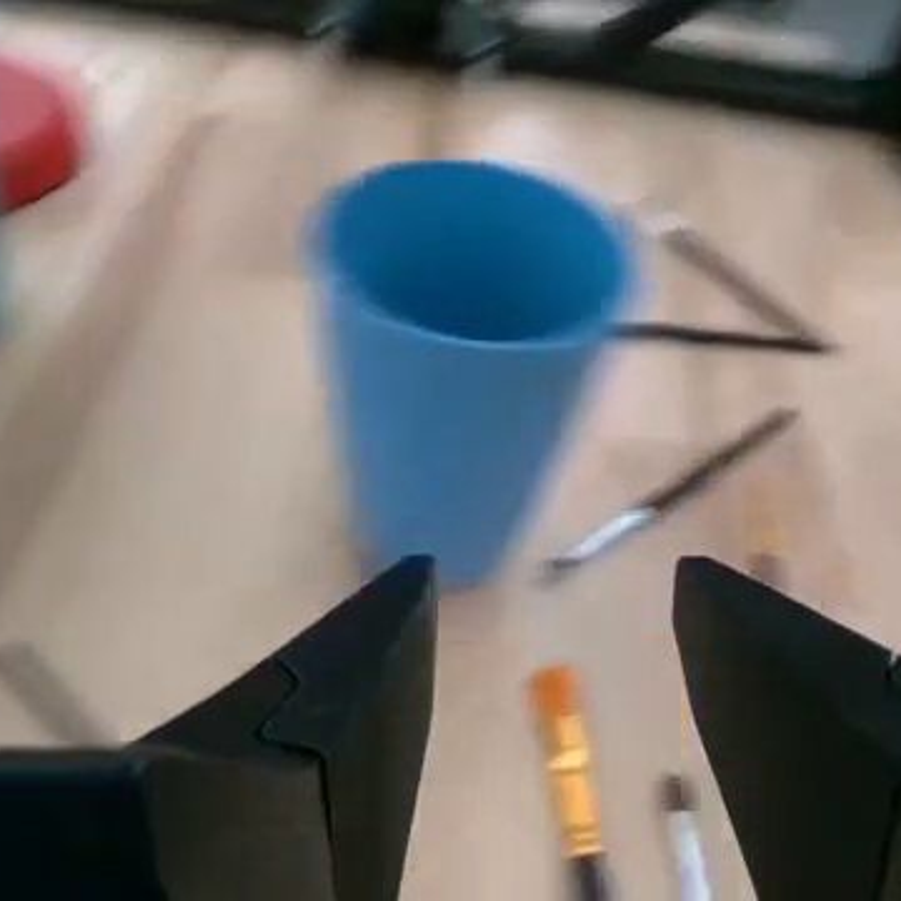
* **the cup span across:** 67 mm
* **nearest pick (the cup, the orange-ferruled brush):** the cup
* **the cup overall length:** 135 mm
